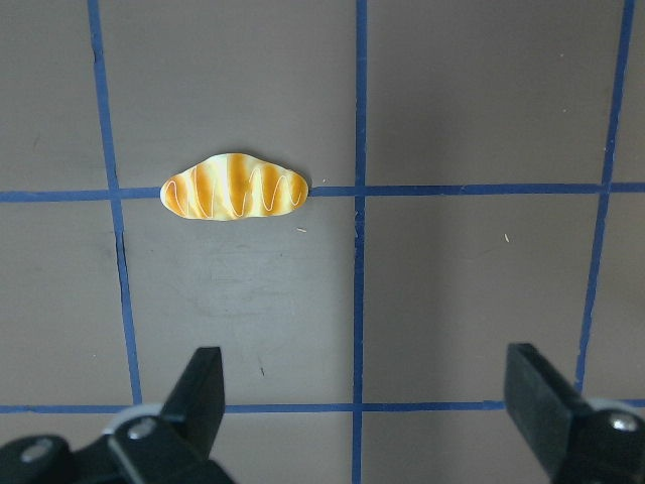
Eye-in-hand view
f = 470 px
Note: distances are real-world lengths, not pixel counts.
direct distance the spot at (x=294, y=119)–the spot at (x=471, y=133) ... 0.165 metres.
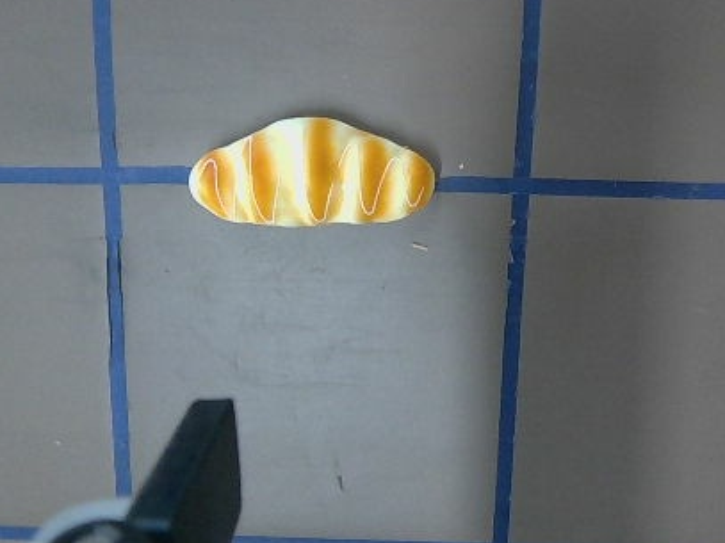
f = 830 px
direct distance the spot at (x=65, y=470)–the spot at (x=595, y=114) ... 0.391 metres.
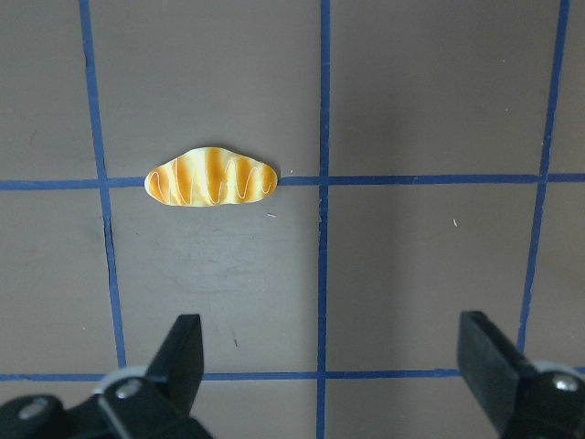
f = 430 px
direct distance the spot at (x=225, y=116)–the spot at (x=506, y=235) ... 0.334 metres.
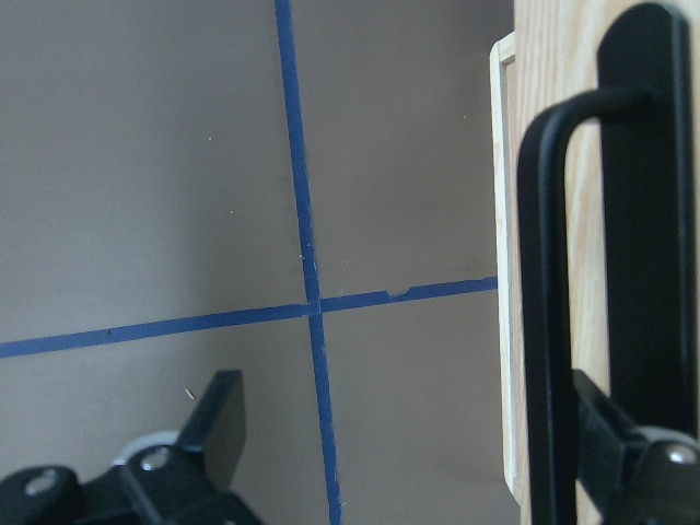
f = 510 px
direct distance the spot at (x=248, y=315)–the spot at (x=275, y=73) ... 0.162 metres.
